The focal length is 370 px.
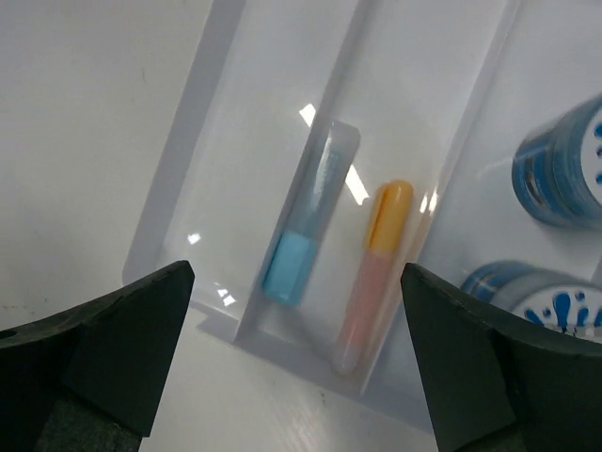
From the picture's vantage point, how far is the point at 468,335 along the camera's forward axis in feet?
0.283

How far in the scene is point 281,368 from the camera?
0.246 meters

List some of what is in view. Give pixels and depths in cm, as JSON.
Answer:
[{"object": "light-blue marker", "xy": [306, 221], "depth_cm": 23.0}]

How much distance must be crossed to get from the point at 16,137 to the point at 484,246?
1.109 ft

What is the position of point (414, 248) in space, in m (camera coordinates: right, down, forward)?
(0.064, 0.015, 0.227)

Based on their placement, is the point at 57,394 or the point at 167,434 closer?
the point at 57,394

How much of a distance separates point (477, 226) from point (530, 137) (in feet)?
0.190

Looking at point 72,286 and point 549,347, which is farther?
point 72,286

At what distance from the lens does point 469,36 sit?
0.218 meters

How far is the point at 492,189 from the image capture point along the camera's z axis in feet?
0.720

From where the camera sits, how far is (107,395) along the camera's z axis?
3.54 inches

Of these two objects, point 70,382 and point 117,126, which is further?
point 117,126

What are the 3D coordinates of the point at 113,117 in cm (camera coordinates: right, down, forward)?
(-13.9, -7.5, 26.0)

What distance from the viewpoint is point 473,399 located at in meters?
0.084

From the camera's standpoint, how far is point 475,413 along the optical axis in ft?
0.271

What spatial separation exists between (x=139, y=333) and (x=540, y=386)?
98mm

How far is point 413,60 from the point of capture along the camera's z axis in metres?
0.224

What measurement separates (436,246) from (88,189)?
0.800 ft
